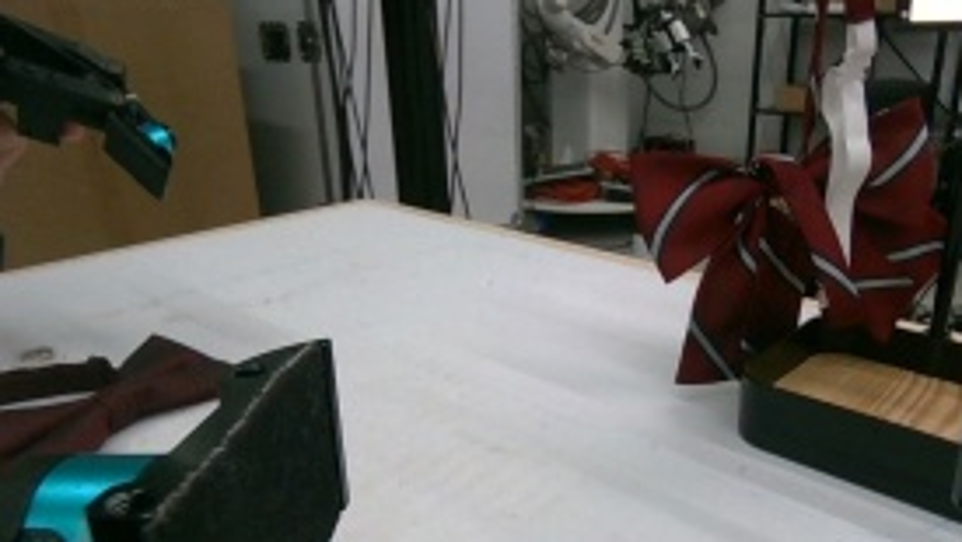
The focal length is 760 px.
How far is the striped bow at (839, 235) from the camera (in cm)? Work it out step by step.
Actual size ≈ 12.8 cm
Opposite edges: (661, 271), (939, 216)
Size in pixels = √((939 - 661)² + (271 - 216)²) = 283 px
Distance from the camera = focal length · actual size / size in pixels = 760 · 12.8 / 283 = 34.4 cm
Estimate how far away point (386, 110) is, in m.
1.598
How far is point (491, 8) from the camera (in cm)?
232.7
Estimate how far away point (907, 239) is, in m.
0.341
